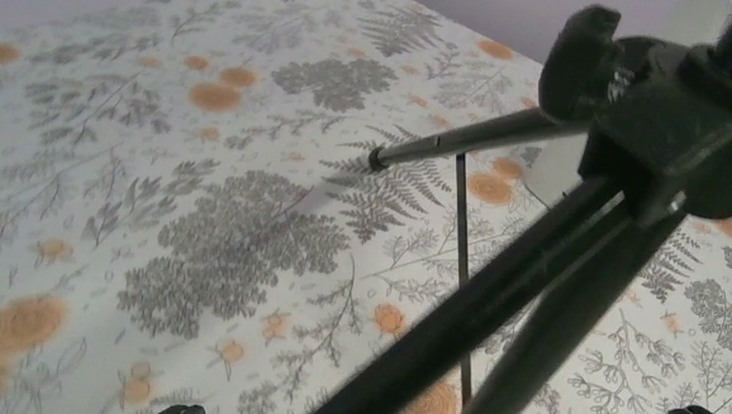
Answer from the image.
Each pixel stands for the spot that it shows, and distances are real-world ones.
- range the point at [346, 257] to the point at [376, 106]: 0.20 m
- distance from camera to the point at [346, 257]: 0.36 m
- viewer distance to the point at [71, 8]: 0.52 m
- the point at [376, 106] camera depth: 0.51 m
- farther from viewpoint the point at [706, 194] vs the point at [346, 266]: the point at [346, 266]
